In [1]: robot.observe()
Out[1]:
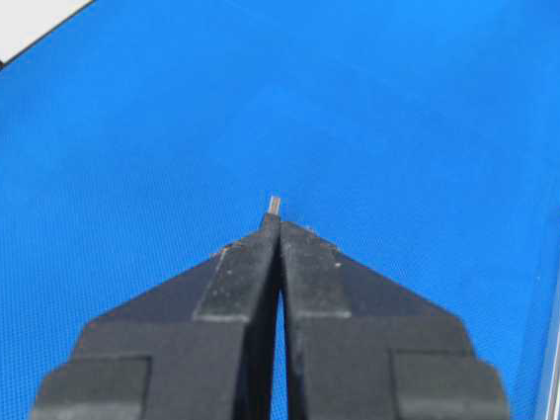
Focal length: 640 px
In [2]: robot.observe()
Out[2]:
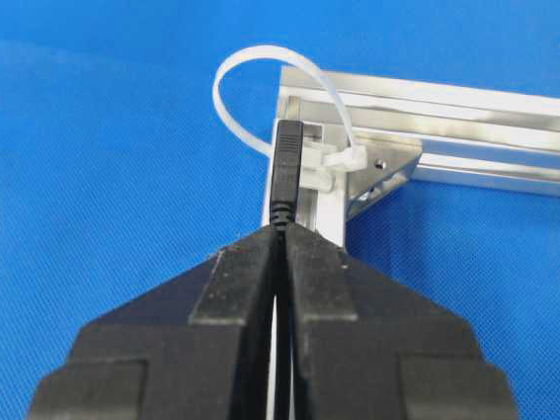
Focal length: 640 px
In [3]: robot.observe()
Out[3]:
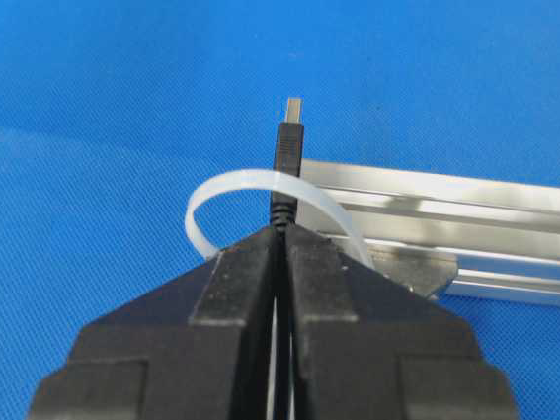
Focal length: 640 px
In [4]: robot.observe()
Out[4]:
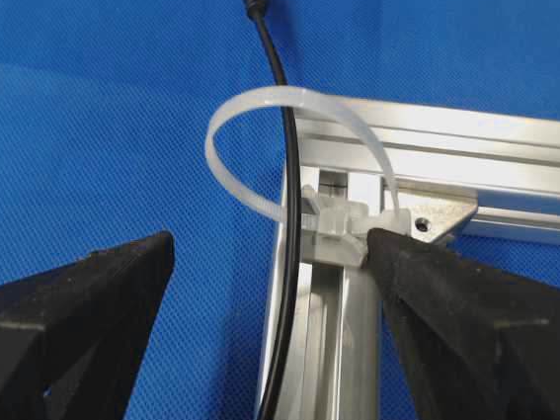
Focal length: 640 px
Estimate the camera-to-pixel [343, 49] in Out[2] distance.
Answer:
30.9 cm
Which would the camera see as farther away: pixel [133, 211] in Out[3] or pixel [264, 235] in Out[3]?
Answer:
Pixel [133, 211] in Out[3]
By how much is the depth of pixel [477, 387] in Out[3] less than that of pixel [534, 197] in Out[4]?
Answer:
11.8 cm
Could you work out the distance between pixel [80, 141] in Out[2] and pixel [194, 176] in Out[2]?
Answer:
5.0 cm
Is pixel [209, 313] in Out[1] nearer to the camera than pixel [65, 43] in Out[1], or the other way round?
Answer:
Pixel [209, 313] in Out[1]
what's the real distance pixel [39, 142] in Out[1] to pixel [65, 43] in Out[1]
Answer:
7.3 cm
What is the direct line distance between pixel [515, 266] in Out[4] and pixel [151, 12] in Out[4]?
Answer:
16.8 cm
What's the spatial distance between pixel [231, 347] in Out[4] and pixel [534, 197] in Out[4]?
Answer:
9.9 cm
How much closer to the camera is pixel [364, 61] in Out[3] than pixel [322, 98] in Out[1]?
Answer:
7.4 cm
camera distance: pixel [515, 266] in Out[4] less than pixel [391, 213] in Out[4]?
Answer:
No
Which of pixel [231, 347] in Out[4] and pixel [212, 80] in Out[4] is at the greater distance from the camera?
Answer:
Pixel [212, 80] in Out[4]
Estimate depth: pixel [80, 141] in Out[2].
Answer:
26.8 cm
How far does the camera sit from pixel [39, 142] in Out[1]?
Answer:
28.8 cm
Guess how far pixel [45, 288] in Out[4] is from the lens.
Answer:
10.2 cm
